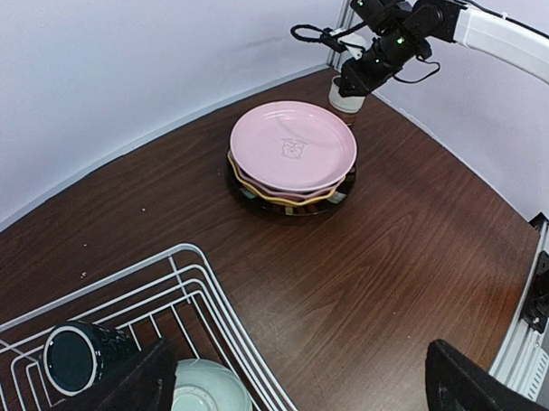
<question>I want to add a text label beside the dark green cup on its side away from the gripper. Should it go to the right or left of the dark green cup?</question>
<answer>left</answer>
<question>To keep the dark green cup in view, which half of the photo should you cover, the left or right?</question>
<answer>right</answer>
